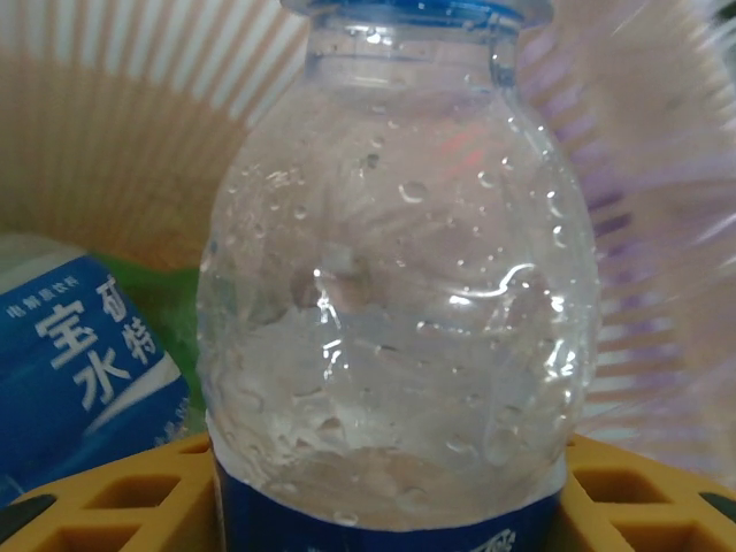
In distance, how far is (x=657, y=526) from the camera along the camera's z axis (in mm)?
57

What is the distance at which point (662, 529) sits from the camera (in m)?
0.057

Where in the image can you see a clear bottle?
(398, 288)
